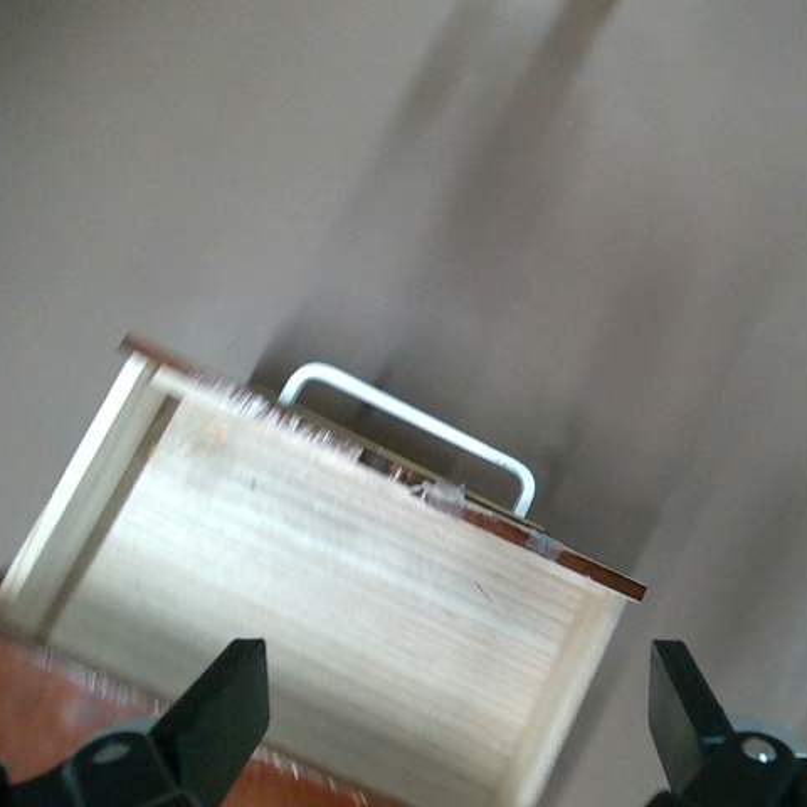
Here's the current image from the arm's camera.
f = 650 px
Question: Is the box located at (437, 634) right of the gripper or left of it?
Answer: Left

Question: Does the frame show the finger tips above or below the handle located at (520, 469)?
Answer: Below

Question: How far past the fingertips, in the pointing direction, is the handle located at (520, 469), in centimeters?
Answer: 38.2 centimeters

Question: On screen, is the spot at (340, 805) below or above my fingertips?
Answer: Below

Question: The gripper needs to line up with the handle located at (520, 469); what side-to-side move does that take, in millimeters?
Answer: 26 millimeters right

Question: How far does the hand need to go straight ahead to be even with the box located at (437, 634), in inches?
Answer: 10.3 inches

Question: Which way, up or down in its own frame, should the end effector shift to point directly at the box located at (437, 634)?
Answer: Down

